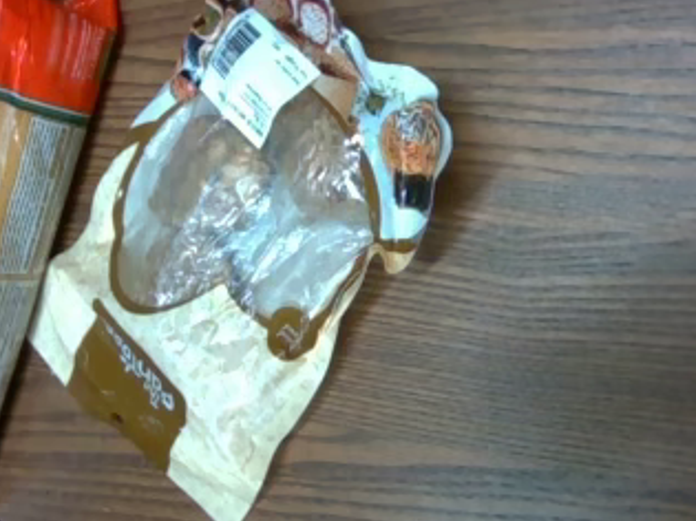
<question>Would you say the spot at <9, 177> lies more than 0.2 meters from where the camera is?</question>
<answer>Yes</answer>
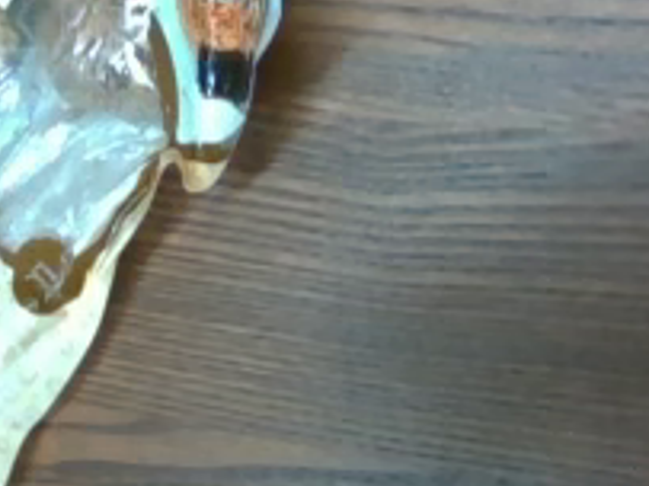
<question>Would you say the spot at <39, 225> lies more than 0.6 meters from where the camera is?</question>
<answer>No</answer>
